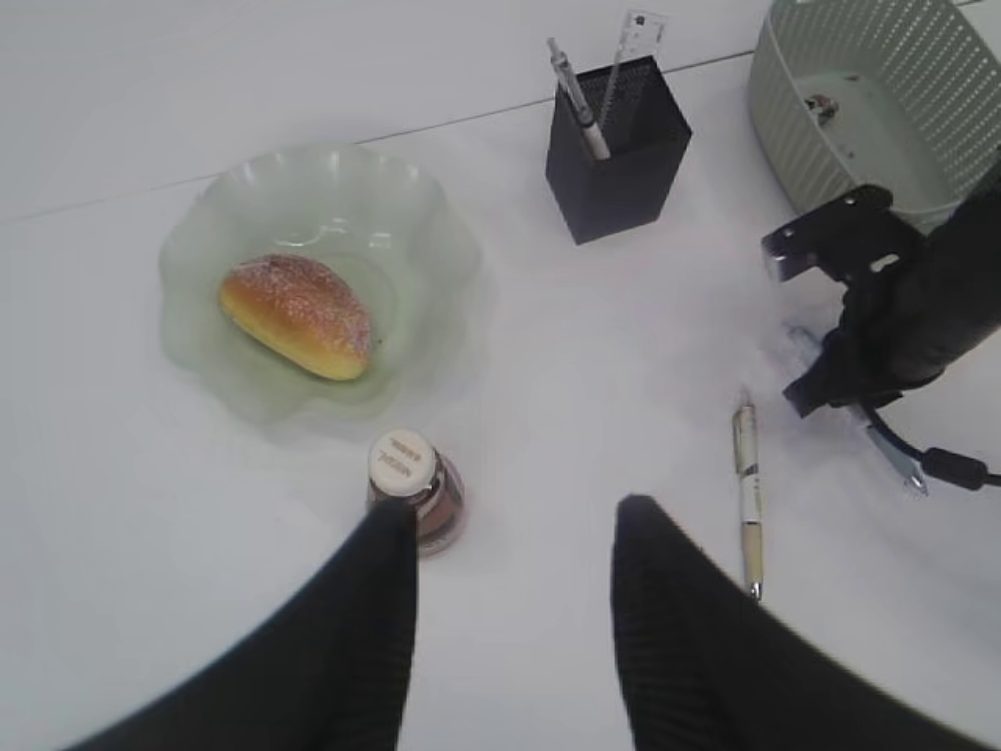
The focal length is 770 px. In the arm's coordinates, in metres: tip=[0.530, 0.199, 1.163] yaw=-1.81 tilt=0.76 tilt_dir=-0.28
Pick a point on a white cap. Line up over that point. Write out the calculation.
White cap: at (401, 457)
Going straight down, the gripper lands at: (482, 641)
Gap right in the image: about -0.042 m
Gap up in the image: about 0.076 m
Image right, in the arm's axes = (cos(yaw), sin(yaw)) = (cos(-1.81), sin(-1.81)) = (-0.237, -0.972)
Image up, in the arm's axes = (-sin(yaw), cos(yaw)) = (0.972, -0.237)
Move = gap right * image right + gap up * image up = -0.042 * (-0.237, -0.972) + 0.076 * (0.972, -0.237) = (0.084, 0.023) m
Goal = tip + move = (0.530, 0.199) + (0.084, 0.023) = (0.614, 0.222) m
Distance to move = sqrt(0.084^2 + 0.023^2) = 0.087 m
Lined up already (within 0.02 m)? 0.087 >= 0.02, so no
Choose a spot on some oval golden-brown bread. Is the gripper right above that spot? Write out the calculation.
Oval golden-brown bread: at (287, 301)
Going straight down, the gripper lands at: (482, 641)
Gap right in the image: about -0.134 m
Gap up in the image: about 0.206 m
Image right, in the arm's axes = (cos(yaw), sin(yaw)) = (cos(-1.81), sin(-1.81)) = (-0.237, -0.972)
Image up, in the arm's axes = (-sin(yaw), cos(yaw)) = (0.972, -0.237)
Move = gap right * image right + gap up * image up = -0.134 * (-0.237, -0.972) + 0.206 * (0.972, -0.237) = (0.232, 0.081) m
Goal = tip + move = (0.530, 0.199) + (0.232, 0.081) = (0.762, 0.280) m
Distance to move = sqrt(0.232^2 + 0.081^2) = 0.246 m
Lined up (within 0.02 m)? 0.246 >= 0.02, so no
